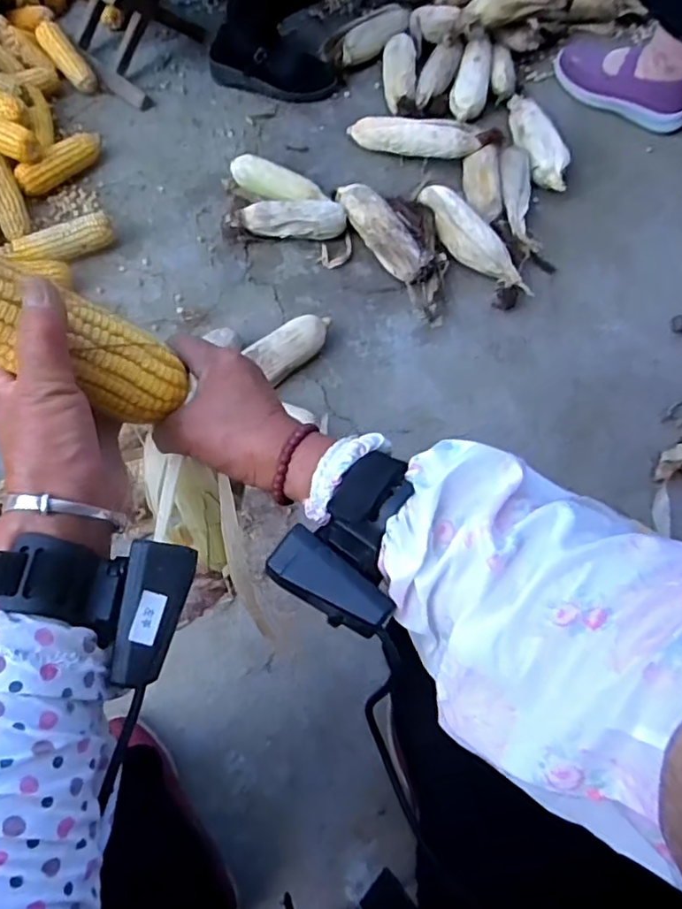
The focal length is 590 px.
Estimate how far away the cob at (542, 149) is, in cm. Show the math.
Edge pixels: (515, 94), (564, 191)
True span ≈ 18.1 cm
Span in the image = √((564 − 515)² + (191 − 94)²) = 109 px
Distance from the camera = focal length × true span / span in the image = 590 × 18.1 / 109 = 98.0 cm
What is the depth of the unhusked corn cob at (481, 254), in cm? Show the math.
Edge pixels: (426, 186), (526, 294)
True span ≈ 22.4 cm
Span in the image = √((526 − 426)² + (294 − 186)²) = 147 px
Distance from the camera = focal length × true span / span in the image = 590 × 22.4 / 147 = 89.9 cm
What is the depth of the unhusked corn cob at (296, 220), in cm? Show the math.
Edge pixels: (231, 222), (347, 220)
True span ≈ 18.1 cm
Span in the image = √((347 − 231)² + (222 − 220)²) = 116 px
Distance from the camera = focal length × true span / span in the image = 590 × 18.1 / 116 = 92.1 cm
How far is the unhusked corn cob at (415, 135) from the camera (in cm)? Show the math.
Edge pixels: (347, 129), (502, 138)
True span ≈ 26.0 cm
Span in the image = √((502 − 347)² + (138 − 129)²) = 155 px
Distance from the camera = focal length × true span / span in the image = 590 × 26.0 / 155 = 99.0 cm
